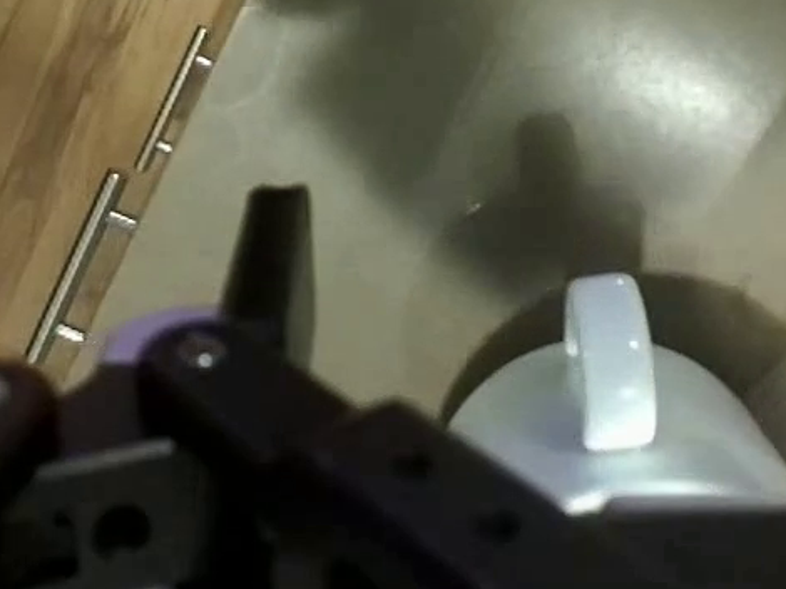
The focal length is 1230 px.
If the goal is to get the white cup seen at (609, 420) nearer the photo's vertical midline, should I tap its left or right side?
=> right
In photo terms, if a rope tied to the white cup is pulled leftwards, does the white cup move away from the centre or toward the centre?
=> toward the centre
